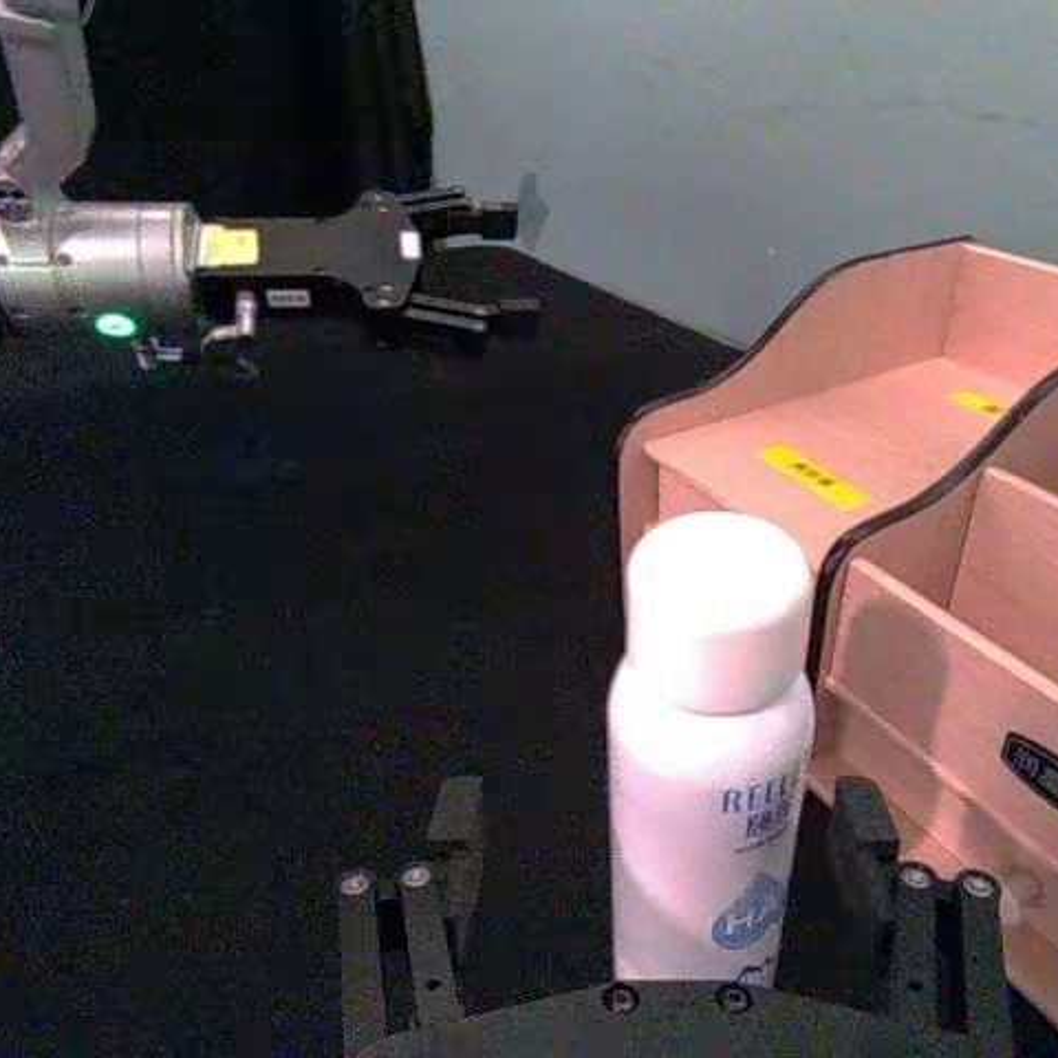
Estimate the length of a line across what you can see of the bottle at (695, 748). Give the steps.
Real size ≈ 4.2 cm
Endpoints: (607, 748), (810, 748)
Apparent size = 810 - 607 = 203 px
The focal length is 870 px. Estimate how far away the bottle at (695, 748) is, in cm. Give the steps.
Depth = focal length · real size / apparent size = 870 · 4.2 / 203 = 18.0 cm
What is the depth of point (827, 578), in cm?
26.2
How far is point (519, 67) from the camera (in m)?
0.788
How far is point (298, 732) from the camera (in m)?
0.327
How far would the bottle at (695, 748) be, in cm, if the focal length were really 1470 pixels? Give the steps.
Depth = focal length · real size / apparent size = 1470 · 4.2 / 203 = 30.4 cm
